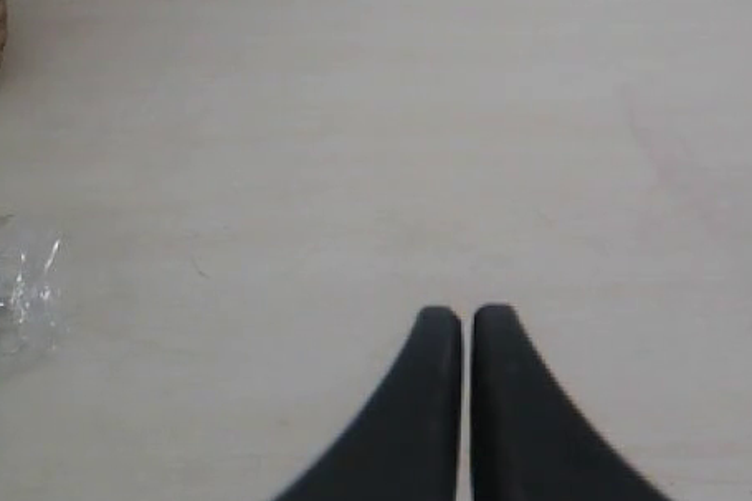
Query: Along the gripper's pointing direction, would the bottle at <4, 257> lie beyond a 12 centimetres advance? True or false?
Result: True
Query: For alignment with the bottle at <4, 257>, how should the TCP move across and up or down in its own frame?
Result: Left 0.217 metres, down 0.111 metres
